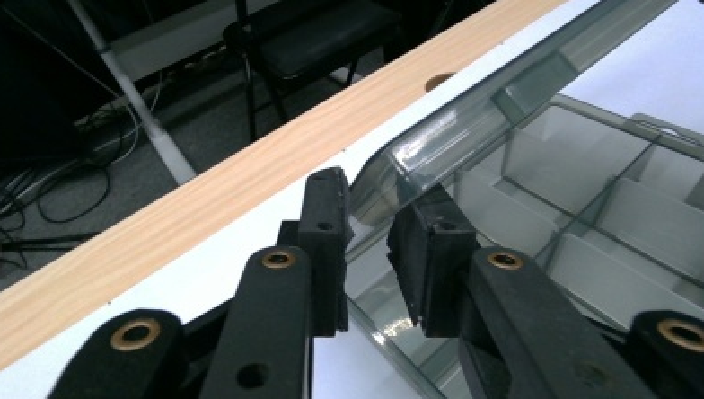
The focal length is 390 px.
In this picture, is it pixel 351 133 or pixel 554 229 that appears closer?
pixel 554 229

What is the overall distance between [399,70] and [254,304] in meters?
0.41

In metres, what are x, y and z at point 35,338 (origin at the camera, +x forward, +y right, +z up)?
(0.266, -0.223, -0.098)

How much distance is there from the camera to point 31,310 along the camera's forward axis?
283 mm

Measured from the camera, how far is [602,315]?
19.7 cm

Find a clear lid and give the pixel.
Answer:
(518,85)

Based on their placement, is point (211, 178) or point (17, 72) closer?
point (211, 178)

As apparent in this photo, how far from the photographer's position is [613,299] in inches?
7.32

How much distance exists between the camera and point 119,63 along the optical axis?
1.29m

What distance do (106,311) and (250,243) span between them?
10.1 cm

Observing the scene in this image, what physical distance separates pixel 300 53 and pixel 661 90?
0.78 metres

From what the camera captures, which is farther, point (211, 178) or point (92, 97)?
point (92, 97)

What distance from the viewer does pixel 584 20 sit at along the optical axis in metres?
0.10

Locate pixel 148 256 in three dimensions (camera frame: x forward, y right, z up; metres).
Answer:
(0.302, -0.161, -0.045)

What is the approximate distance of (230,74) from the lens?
5.954 feet

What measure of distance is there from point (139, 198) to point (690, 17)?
1426mm

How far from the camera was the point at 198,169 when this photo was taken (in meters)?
1.38

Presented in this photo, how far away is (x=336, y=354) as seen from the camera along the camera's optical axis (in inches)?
8.14
